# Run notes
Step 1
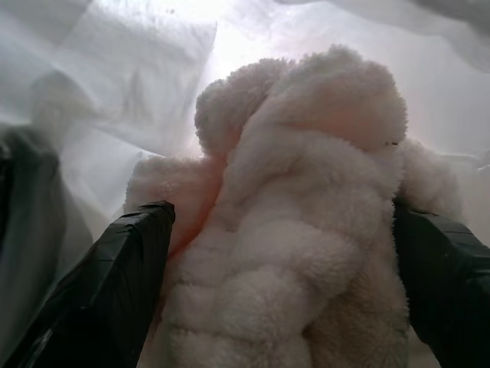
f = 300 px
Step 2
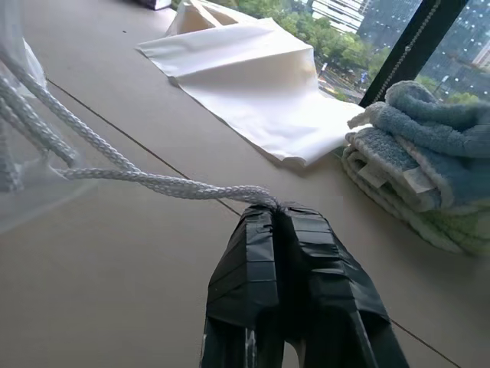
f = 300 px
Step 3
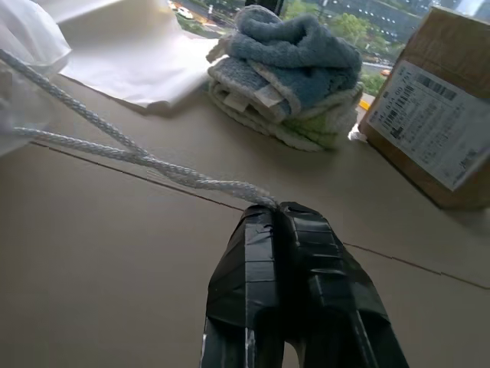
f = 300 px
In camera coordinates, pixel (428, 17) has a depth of 27.2 cm.
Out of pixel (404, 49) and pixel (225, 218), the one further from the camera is pixel (404, 49).
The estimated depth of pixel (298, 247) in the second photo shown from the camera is 6.6 cm.
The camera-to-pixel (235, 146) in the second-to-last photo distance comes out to 27.5 cm.
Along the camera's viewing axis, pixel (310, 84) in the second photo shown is 44.2 cm out.
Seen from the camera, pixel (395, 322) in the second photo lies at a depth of 17.3 cm.
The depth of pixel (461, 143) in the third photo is 24.9 cm.
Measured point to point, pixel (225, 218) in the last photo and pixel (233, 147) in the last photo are 8.2 cm apart.
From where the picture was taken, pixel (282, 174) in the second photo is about 26.5 cm away.
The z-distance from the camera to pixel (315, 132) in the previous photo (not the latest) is 33.9 cm.
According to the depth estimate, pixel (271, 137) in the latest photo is 27.7 cm from the camera.
